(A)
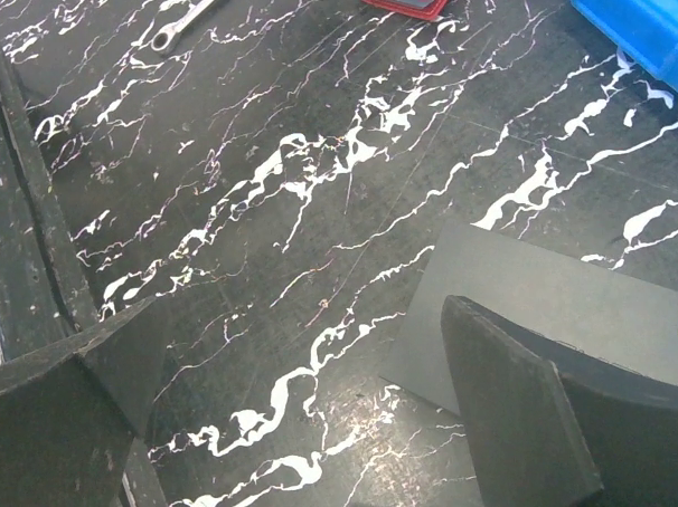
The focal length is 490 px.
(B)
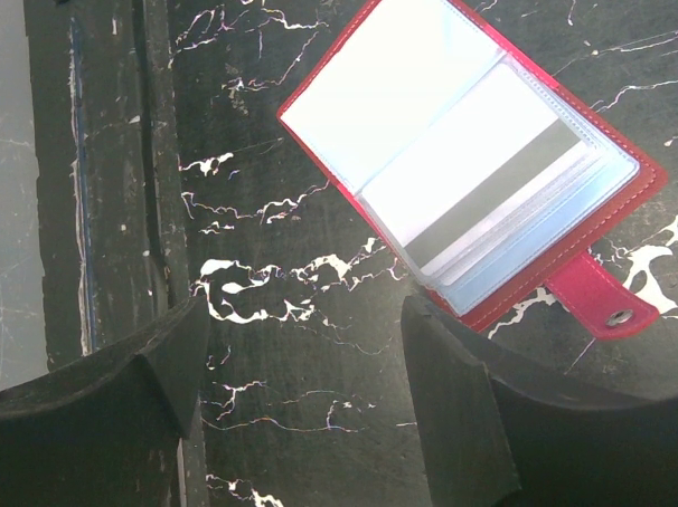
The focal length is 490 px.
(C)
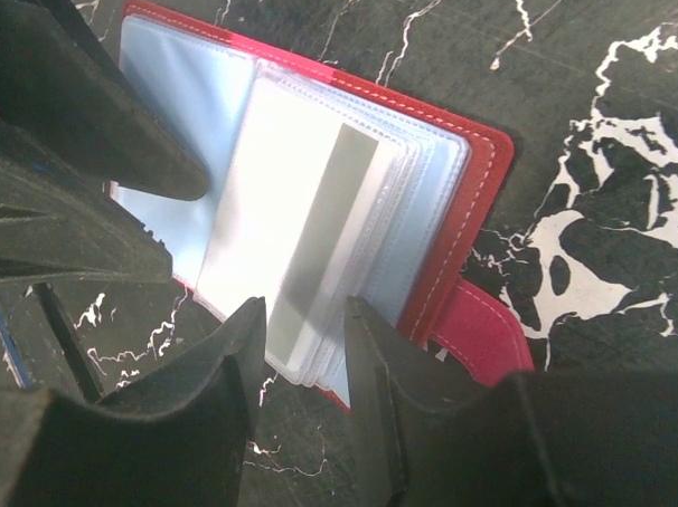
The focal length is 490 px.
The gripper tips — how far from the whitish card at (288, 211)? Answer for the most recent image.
Straight-line range from the fingertips to the whitish card at (288, 211): 0.031 m.
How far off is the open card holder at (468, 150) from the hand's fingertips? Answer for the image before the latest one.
The separation between the fingertips and the open card holder at (468, 150) measures 0.115 m.
